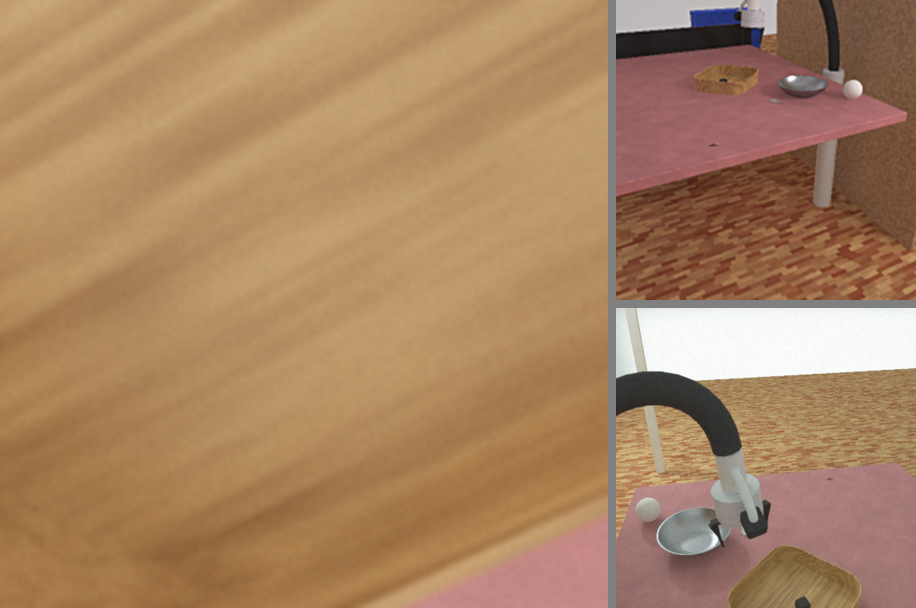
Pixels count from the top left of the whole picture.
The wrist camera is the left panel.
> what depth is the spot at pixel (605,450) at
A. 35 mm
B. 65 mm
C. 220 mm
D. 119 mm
C.
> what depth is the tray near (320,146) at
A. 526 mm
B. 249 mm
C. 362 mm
B.
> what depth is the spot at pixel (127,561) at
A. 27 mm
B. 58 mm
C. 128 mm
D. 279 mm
D.
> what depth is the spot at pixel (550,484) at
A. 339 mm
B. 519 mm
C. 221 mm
C.
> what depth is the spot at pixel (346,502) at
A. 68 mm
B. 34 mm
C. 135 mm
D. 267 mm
D.
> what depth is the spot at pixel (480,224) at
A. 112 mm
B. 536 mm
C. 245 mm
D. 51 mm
C.
